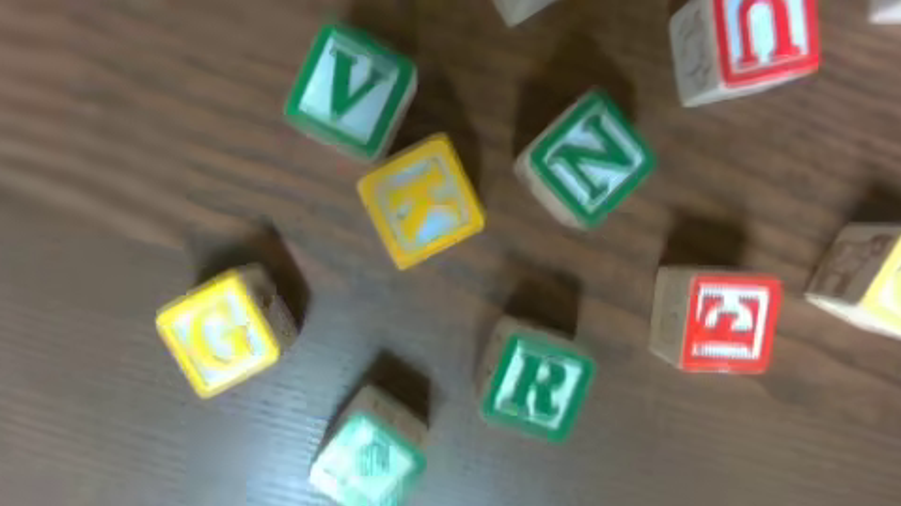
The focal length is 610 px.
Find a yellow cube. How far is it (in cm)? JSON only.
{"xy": [416, 192], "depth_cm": 18.3}
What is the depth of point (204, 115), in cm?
20.7
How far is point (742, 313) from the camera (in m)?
0.192
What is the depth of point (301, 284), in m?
0.219
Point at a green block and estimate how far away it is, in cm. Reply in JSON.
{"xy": [358, 79], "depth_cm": 17.7}
